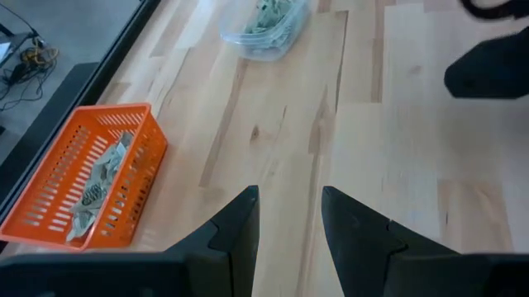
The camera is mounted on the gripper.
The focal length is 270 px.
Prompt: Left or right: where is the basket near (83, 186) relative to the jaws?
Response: left

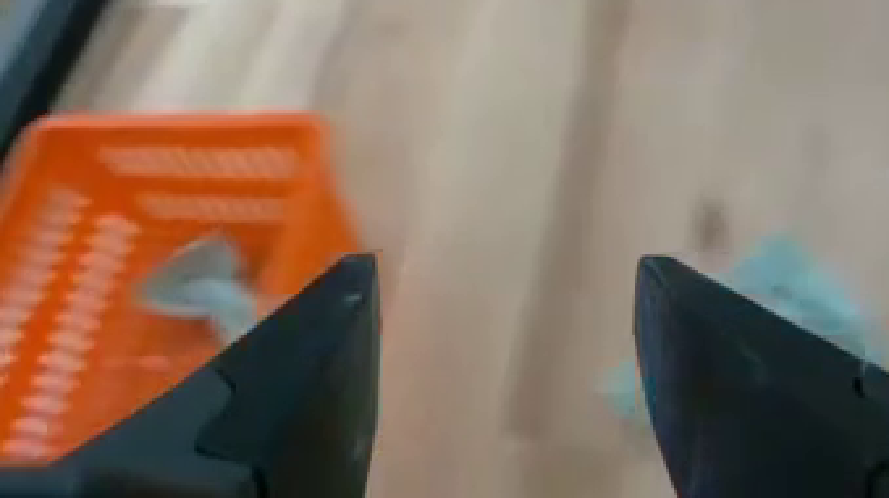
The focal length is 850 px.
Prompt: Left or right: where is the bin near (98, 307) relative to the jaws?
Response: left

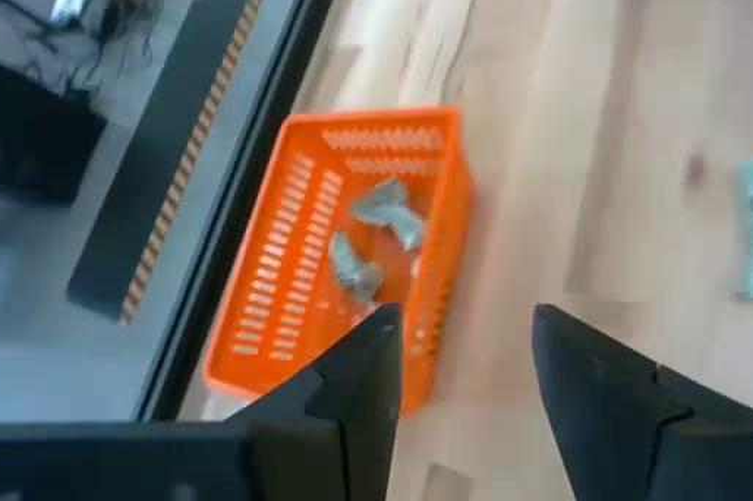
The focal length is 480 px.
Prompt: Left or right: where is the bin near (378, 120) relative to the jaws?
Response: left

